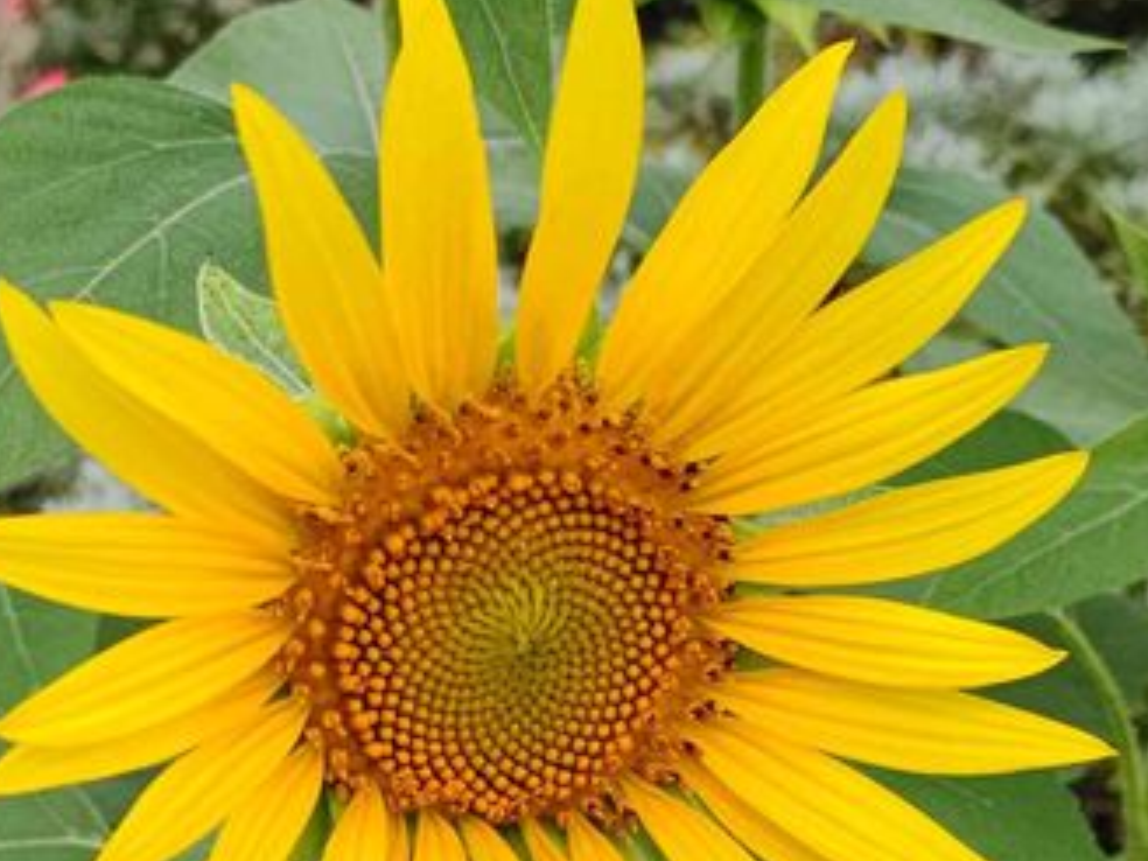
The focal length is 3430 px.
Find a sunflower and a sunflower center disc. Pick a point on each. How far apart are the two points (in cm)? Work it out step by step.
Sunflower: at (544, 558), depth ~ 47.8 cm
Sunflower center disc: at (509, 610), depth ~ 47.9 cm
Offset in the image plane ~ 0.9 cm
Depth offset = 47.9 - 47.8 = 0.1 cm
Distance = sqrt(offset in the image plane**2 + depth offset**2) = sqrt(0.9**2 + 0.1**2) = 0.9 cm
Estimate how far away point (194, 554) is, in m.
0.458
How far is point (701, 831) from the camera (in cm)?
48.3
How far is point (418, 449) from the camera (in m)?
0.475
